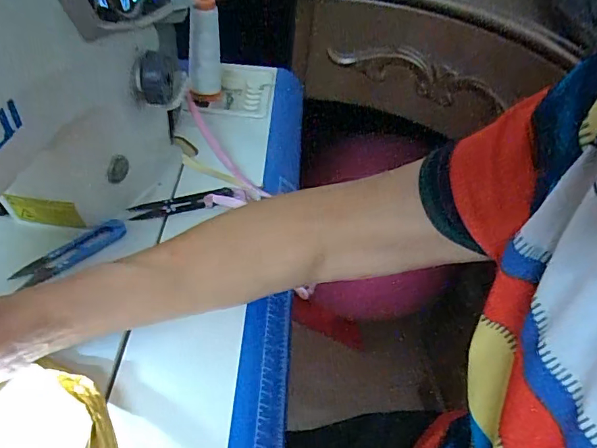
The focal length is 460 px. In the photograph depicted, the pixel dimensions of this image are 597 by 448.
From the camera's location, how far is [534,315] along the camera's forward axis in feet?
0.833

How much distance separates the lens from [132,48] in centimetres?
37.4

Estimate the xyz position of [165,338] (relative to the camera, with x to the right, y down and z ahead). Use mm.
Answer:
(-102, 88, 337)

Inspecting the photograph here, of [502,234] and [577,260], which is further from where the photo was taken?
[502,234]

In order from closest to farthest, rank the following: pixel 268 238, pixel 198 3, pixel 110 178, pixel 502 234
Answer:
pixel 502 234, pixel 268 238, pixel 110 178, pixel 198 3

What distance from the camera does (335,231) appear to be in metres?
0.327

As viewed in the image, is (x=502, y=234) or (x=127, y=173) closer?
(x=502, y=234)

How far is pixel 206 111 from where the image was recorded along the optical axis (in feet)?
1.859

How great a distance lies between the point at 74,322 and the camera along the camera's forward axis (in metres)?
0.276

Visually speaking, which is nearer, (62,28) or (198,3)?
(62,28)

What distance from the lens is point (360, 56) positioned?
0.824 metres

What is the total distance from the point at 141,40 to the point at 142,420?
0.295 m

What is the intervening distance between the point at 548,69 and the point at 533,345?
0.596 meters

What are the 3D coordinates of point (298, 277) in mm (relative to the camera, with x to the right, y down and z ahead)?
(-1, 41, 342)

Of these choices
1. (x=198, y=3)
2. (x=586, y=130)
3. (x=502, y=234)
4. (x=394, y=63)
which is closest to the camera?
(x=586, y=130)

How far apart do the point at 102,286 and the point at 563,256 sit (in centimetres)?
26.5

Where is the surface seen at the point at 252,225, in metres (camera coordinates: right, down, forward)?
(-0.034, 0.002, 0.329)

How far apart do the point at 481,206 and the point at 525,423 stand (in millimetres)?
124

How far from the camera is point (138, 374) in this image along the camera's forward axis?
315 mm

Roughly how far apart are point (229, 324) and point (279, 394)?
6.6cm

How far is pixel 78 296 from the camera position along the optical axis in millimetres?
275

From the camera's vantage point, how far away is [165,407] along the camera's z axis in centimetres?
30.3

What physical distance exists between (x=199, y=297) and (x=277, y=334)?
8.1 cm
